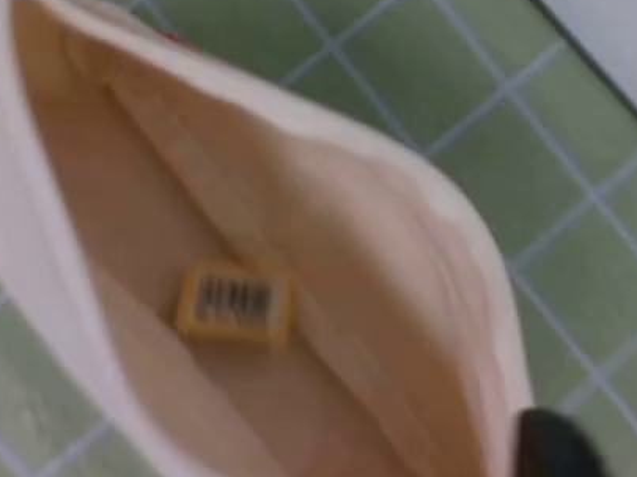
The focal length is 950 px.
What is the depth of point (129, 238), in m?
0.293
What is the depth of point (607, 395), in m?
0.340
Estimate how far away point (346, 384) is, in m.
0.303
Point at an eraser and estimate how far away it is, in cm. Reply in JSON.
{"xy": [233, 303], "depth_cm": 29.5}
